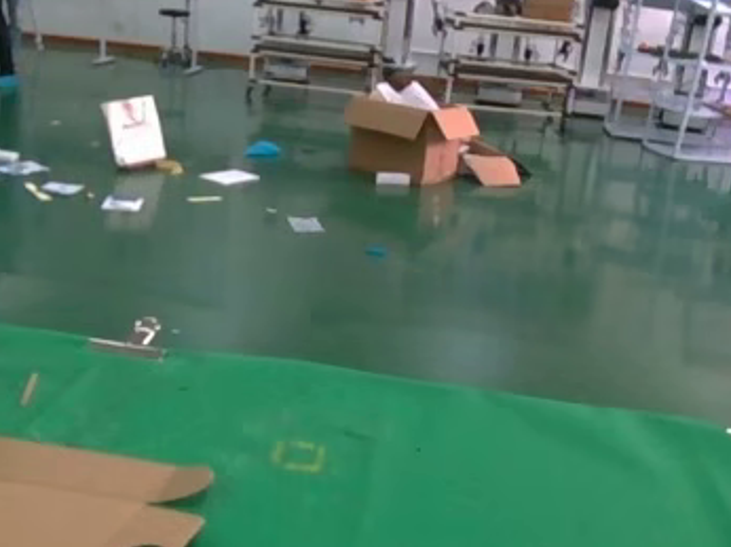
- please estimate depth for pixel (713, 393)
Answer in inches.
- around 96.4 inches
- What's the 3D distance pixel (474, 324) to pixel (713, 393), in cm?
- around 77.7 centimeters
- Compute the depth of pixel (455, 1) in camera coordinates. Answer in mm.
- around 5088 millimeters
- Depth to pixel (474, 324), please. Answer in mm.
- around 2800 millimeters
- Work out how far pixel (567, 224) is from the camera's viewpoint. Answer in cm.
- around 383.7 centimeters
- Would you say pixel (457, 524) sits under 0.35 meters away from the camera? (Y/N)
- N
